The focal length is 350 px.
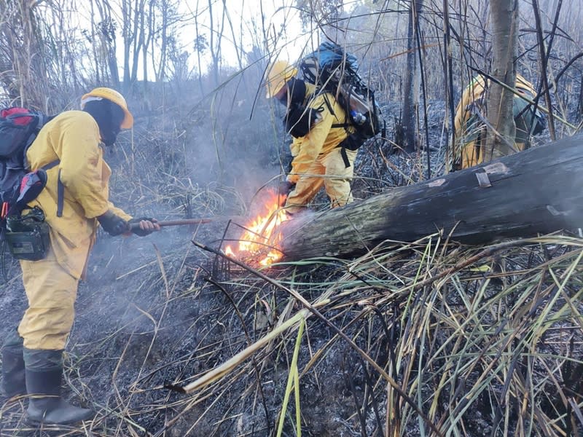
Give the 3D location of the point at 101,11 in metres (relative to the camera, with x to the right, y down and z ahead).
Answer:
(-2.52, -2.75, 4.66)

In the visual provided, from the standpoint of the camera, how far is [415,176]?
12.1 feet

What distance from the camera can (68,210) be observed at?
2.35 metres

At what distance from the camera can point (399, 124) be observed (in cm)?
475

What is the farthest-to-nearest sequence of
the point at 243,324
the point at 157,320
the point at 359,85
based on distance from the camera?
the point at 359,85 → the point at 157,320 → the point at 243,324

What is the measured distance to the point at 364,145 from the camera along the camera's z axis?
4875mm

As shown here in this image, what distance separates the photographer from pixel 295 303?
180 centimetres

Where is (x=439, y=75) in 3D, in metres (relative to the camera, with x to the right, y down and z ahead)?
(2.53, -2.45, 6.02)

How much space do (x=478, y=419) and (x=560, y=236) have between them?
84 cm

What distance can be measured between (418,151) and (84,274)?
7.82ft

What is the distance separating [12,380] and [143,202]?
285cm

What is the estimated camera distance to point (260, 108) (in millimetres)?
7219

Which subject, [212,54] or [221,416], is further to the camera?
[212,54]

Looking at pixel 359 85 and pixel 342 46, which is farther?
pixel 359 85

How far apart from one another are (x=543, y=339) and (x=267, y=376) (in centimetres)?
131

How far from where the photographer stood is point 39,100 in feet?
14.1

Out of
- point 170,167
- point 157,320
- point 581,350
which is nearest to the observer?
point 581,350

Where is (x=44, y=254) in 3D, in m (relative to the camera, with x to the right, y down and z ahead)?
(-1.54, 0.23, 2.20)

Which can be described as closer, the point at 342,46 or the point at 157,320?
the point at 342,46

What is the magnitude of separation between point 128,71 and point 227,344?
8.23 metres

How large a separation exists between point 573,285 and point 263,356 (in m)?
1.21

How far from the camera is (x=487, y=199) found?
4.32 ft

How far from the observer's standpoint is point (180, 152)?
628cm
